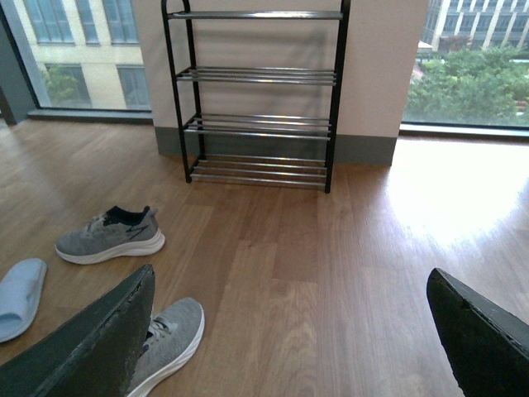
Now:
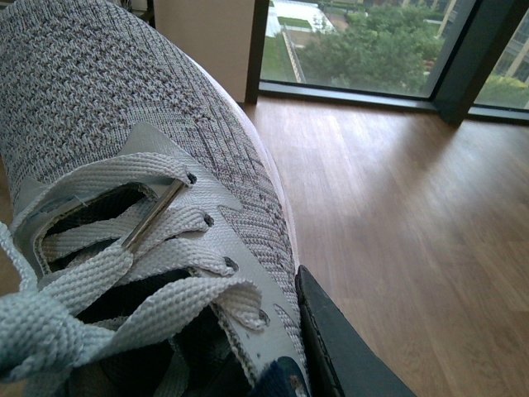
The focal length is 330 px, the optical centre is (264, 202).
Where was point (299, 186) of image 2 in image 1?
[383, 233]
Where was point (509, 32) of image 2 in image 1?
out of view
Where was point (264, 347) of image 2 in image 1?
moved
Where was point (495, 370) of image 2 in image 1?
out of view
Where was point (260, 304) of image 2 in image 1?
moved
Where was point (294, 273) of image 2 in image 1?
on the gripper
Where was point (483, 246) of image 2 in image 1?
out of view
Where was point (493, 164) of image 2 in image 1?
out of view
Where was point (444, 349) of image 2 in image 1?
out of view
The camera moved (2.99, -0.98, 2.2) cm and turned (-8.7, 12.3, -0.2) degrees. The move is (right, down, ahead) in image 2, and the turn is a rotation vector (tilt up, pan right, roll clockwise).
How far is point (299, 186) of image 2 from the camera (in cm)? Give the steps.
Same point in image 1: (383, 233)
Lens distortion: small
Corrected for the turn = (383, 233) rotated by (8.7, -12.3, 0.2) degrees = (307, 183)
Parallax in x = 307 - 299 = 8 px, too small to triangulate
Depth by eye ~ 96.8 cm
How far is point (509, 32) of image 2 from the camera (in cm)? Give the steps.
Same point in image 1: out of view, so can't triangulate
Depth by eye ~ 124.6 cm
